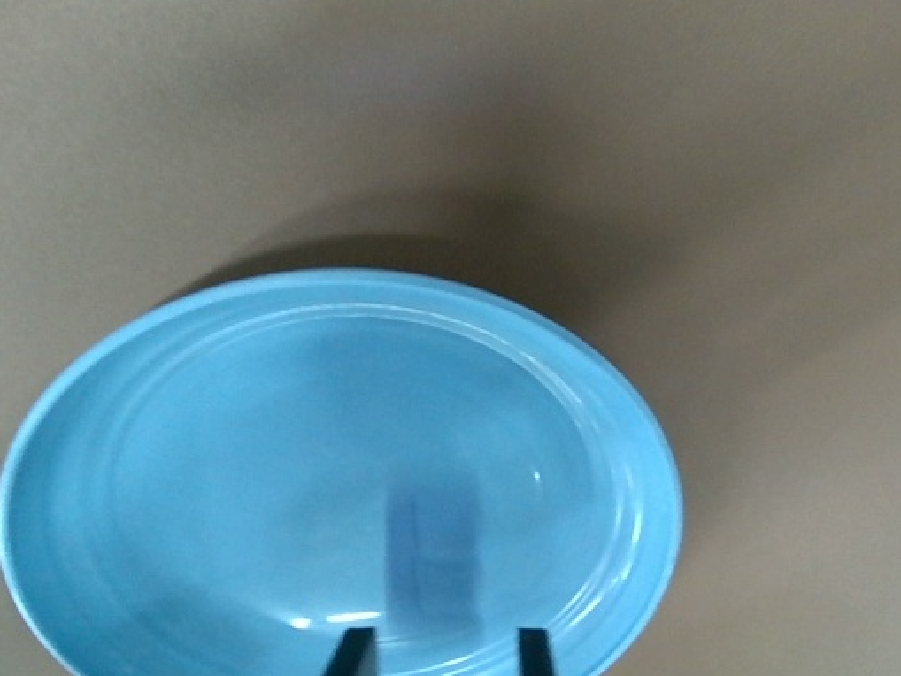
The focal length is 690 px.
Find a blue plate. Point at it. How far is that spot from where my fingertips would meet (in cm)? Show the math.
Where the fingertips would meet: pixel (445, 667), depth ≈ 16.4 cm
Blue plate: pixel (184, 489), depth ≈ 20.8 cm
Ahead = object depth - fingertip depth = 20.8 - 16.4 = 4.4 cm
Right of the fingertips ≈ -8.2 cm
Down from the fingertips ≈ -3.7 cm
Total distance = √(ahead² + right² + down²) = √(4.4² + (-8.2)² + (-3.7)²) = 10.0 cm
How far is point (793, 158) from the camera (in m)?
0.185
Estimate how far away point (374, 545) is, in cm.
22.9
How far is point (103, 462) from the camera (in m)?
0.193
